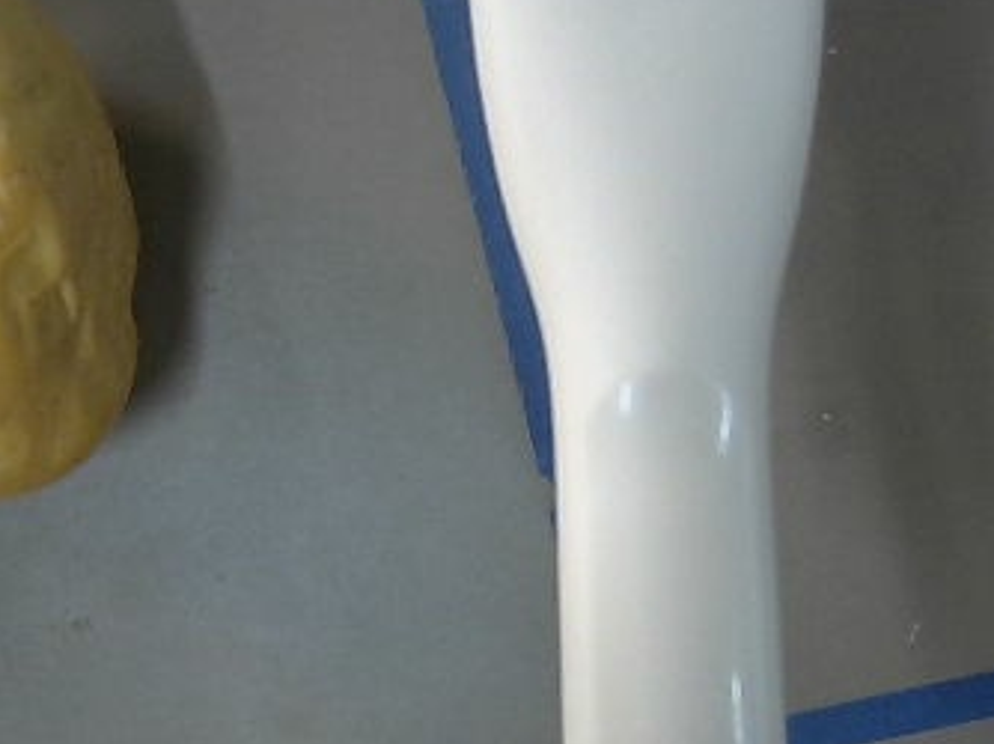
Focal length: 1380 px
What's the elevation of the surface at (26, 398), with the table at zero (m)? 0.043
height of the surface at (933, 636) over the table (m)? 0.000
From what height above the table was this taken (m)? 0.277
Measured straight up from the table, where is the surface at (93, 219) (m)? 0.034
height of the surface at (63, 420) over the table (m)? 0.037
